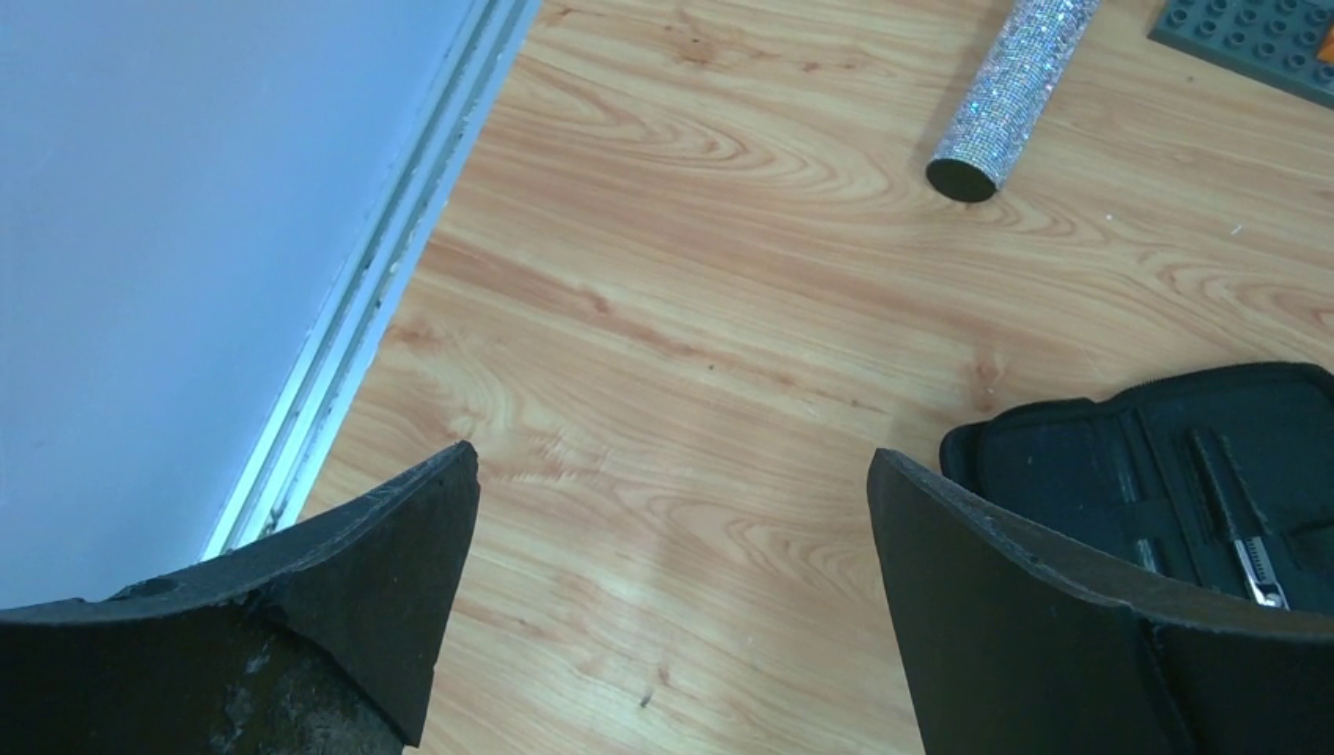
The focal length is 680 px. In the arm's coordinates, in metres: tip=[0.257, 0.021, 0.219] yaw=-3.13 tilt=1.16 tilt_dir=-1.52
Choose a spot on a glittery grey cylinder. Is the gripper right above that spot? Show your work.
Glittery grey cylinder: pixel (974, 158)
Going straight down, the gripper lands at: (713, 525)
Error right in the image ~ 0.136 m
Error up in the image ~ 0.178 m
Image right, in the arm's axes = (cos(yaw), sin(yaw)) = (cos(-3.13), sin(-3.13)) = (-1.000, -0.012)
Image up, in the arm's axes = (-sin(yaw), cos(yaw)) = (0.012, -1.000)
Move = error right * image right + error up * image up = 0.136 * (-1.000, -0.012) + 0.178 * (0.012, -1.000) = (-0.134, -0.180) m
Target = tip + move = (0.257, 0.021) + (-0.134, -0.180) = (0.123, -0.159) m
Length of the move = sqrt((-0.134)**2 + (-0.180)**2) = 0.224 m
Lined up (within 0.02 m)? 0.224 >= 0.02, so no
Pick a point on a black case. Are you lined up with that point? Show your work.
Black case: pixel (1164, 472)
Going straight down, the gripper lands at: (713, 525)
Error right in the image ~ 0.220 m
Error up in the image ~ 0.023 m
Image right, in the arm's axes = (cos(yaw), sin(yaw)) = (cos(-3.13), sin(-3.13)) = (-1.000, -0.012)
Image up, in the arm's axes = (-sin(yaw), cos(yaw)) = (0.012, -1.000)
Move = error right * image right + error up * image up = 0.220 * (-1.000, -0.012) + 0.023 * (0.012, -1.000) = (-0.220, -0.026) m
Target = tip + move = (0.257, 0.021) + (-0.220, -0.026) = (0.037, -0.005) m
Length of the move = sqrt((-0.220)**2 + (-0.026)**2) = 0.222 m
Lined up (within 0.02 m)? 0.222 >= 0.02, so no
